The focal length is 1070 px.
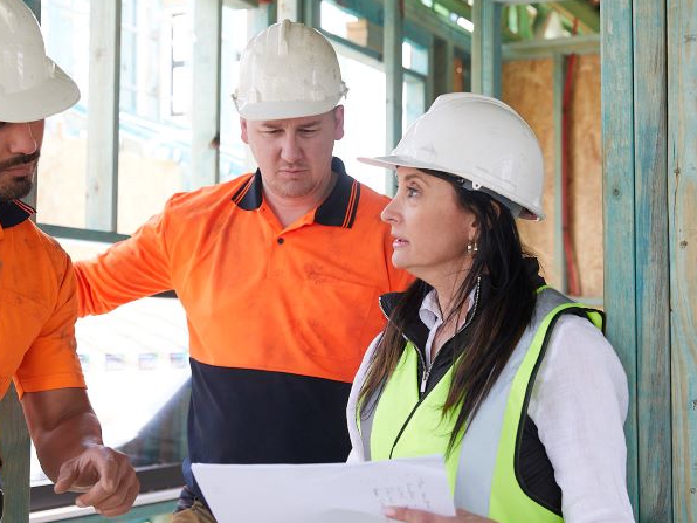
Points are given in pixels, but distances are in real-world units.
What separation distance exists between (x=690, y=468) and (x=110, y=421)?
9.71ft

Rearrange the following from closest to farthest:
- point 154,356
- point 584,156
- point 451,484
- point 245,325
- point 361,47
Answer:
point 451,484 → point 245,325 → point 154,356 → point 361,47 → point 584,156

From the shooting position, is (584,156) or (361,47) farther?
(584,156)

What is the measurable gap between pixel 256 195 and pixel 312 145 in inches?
6.9

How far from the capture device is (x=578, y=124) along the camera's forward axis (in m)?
7.54

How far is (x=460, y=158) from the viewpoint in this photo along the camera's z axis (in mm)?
1734

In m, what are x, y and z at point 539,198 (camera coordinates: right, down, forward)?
(0.32, -0.11, 1.79)

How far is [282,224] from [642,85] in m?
1.02

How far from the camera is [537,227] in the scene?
25.3 ft

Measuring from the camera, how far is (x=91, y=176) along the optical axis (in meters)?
4.07

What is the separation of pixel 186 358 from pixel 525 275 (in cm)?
313

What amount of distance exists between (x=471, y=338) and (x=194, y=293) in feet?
3.29

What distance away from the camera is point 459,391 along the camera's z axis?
1.57 meters

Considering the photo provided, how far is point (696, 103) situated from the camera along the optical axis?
161cm

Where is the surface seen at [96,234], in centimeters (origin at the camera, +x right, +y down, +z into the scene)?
(-92, -10, 391)

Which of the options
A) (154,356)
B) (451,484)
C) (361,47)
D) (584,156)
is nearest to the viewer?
(451,484)

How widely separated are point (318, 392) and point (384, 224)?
411 mm

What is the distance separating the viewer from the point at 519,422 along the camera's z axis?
1499 millimetres

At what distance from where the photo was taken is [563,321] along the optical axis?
1.57 m

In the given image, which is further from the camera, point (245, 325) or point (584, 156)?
point (584, 156)

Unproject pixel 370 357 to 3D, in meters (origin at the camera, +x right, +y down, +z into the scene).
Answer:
(0.04, 0.17, 1.87)

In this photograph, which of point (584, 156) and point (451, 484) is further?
point (584, 156)

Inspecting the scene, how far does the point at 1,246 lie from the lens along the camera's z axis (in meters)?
1.91
